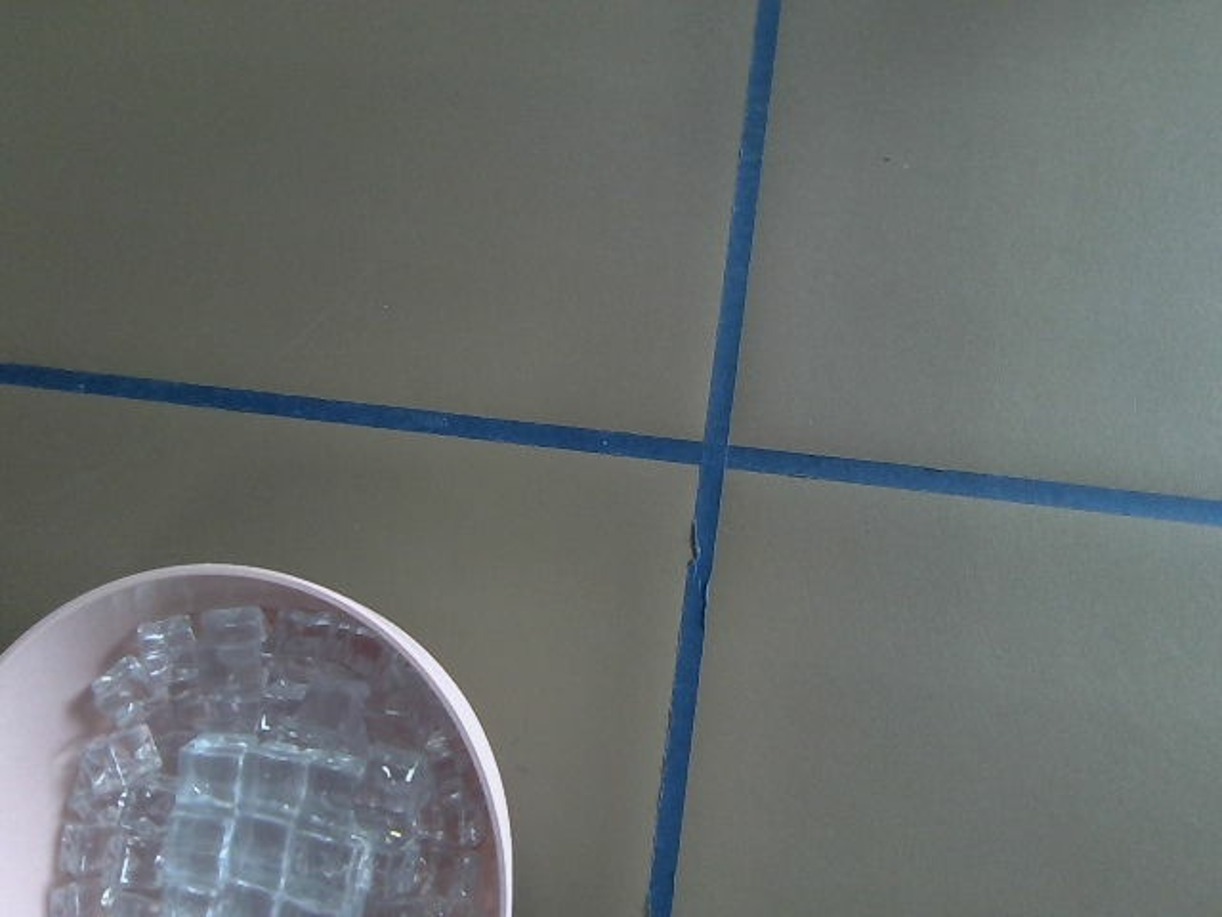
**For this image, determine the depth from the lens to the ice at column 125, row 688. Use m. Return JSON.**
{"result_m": 0.334}

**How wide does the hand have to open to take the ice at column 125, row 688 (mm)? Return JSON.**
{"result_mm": 22}

